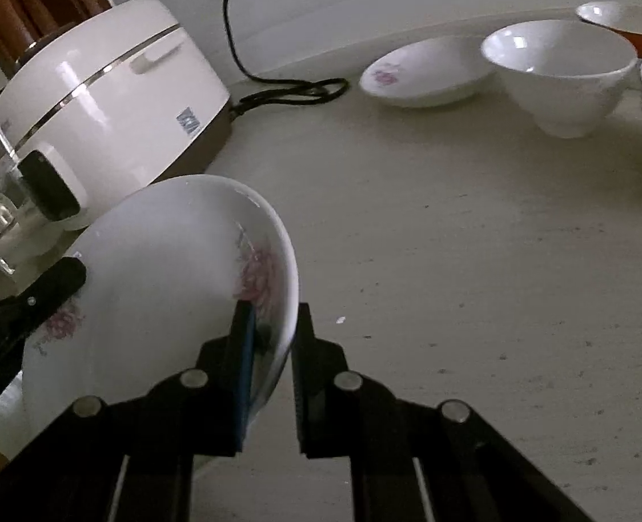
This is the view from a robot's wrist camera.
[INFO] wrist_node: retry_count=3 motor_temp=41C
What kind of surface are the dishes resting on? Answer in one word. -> Countertop
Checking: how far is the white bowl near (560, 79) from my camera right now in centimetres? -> 13.3 cm
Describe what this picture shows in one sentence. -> A black gripper is at the rim of a white floral dish on a pale surface, with a white appliance that looks like a rice cooker, a black cord and more white dishes behind it.
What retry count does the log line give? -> 3 retries
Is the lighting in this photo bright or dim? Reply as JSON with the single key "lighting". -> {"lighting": "dim"}
